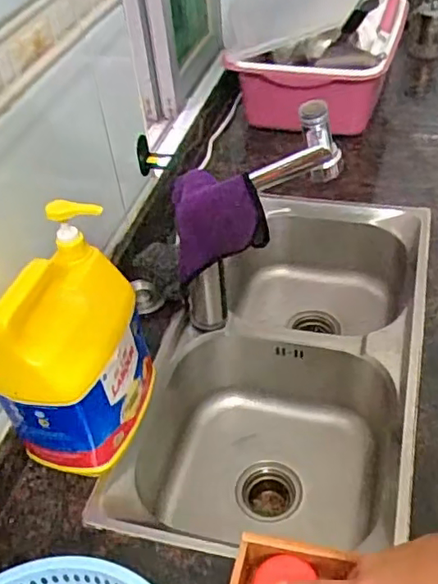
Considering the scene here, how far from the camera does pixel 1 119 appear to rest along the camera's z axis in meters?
0.74

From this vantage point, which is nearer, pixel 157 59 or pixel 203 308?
pixel 203 308

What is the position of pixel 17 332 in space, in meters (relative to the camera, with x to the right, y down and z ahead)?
(-0.203, 0.041, 0.604)

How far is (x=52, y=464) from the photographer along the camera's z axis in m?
0.75

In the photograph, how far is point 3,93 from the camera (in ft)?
2.36

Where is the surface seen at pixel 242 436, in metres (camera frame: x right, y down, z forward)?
(0.042, 0.260, 1.056)

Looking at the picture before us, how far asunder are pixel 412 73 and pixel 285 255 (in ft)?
3.00

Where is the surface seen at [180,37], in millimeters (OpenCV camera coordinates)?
(-107, -714, 1755)

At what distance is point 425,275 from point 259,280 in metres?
0.38

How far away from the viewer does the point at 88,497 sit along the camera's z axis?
75.7 centimetres

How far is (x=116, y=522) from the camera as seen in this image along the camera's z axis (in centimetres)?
73.0

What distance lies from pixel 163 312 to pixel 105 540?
403 mm

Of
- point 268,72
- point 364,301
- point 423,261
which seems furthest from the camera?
point 268,72

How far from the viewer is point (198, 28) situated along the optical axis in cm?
170.4

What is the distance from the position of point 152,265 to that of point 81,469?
40.0 centimetres

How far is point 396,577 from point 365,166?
3.295 ft

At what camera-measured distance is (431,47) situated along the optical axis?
1.84 metres

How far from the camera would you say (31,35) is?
75.0 centimetres

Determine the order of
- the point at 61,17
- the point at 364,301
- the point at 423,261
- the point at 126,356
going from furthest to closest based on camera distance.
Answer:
the point at 364,301, the point at 423,261, the point at 61,17, the point at 126,356

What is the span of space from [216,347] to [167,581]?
1.341 ft

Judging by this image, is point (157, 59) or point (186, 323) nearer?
point (186, 323)

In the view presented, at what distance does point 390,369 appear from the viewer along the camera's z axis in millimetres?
899

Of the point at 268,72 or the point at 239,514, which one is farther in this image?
the point at 268,72
